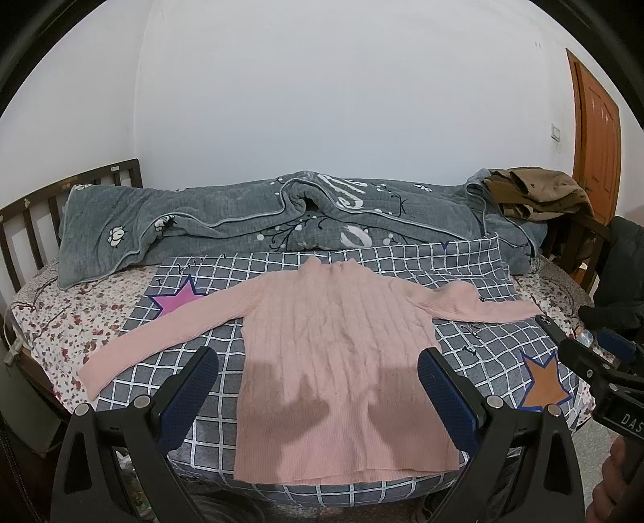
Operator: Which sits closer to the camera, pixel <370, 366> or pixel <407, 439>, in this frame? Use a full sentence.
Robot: In the depth comparison of pixel <370, 366> and pixel <407, 439>, the closer one is pixel <407, 439>.
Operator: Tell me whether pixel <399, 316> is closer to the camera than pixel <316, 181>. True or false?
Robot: true
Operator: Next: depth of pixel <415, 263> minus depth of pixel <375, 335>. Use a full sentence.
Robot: The extra depth of pixel <415, 263> over pixel <375, 335> is 24 centimetres.
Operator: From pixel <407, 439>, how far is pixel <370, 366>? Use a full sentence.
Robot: Measured point to point, pixel <407, 439> and pixel <370, 366> are 13 centimetres apart.
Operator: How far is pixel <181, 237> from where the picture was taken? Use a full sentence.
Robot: In camera coordinates, pixel <181, 237> has a depth of 63 centimetres.
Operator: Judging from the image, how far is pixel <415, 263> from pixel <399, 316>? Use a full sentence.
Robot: A straight line from pixel <415, 263> to pixel <399, 316> would be 25 centimetres long.
